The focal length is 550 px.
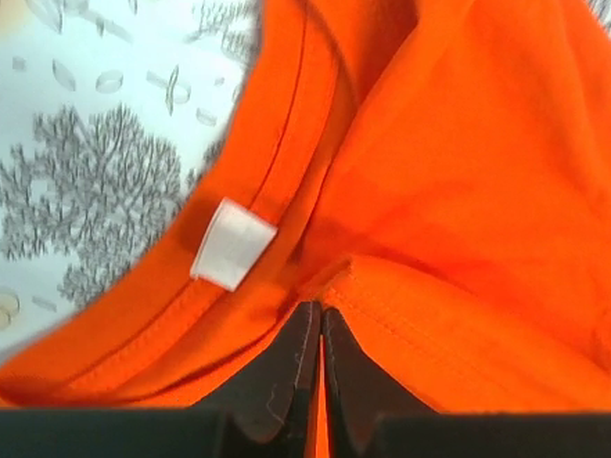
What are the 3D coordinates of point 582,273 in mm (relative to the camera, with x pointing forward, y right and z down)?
(211, 110, 18)

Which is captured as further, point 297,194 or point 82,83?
point 297,194

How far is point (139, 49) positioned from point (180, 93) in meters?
0.017

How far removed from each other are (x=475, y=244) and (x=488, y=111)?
0.050m

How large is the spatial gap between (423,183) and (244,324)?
0.081 meters

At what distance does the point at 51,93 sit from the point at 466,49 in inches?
5.04

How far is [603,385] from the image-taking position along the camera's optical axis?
0.204 m

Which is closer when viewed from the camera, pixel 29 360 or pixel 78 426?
pixel 78 426

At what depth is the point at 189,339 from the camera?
190 millimetres

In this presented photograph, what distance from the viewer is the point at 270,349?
0.350ft

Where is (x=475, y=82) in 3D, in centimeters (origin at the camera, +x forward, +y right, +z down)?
(18.4, 5.8, -5.0)

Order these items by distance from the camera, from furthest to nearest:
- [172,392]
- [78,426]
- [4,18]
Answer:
[172,392]
[4,18]
[78,426]

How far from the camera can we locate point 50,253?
6.78 inches

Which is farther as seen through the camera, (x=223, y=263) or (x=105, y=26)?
(x=223, y=263)

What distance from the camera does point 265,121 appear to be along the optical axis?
0.174 metres

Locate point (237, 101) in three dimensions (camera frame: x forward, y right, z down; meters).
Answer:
(0.173, -0.021, -0.040)

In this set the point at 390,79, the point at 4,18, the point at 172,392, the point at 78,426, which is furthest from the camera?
the point at 172,392

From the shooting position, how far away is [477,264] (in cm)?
20.6

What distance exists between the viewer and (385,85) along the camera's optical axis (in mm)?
172

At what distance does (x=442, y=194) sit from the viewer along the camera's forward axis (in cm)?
19.7

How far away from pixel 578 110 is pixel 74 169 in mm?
169

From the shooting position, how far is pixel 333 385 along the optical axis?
0.088 m
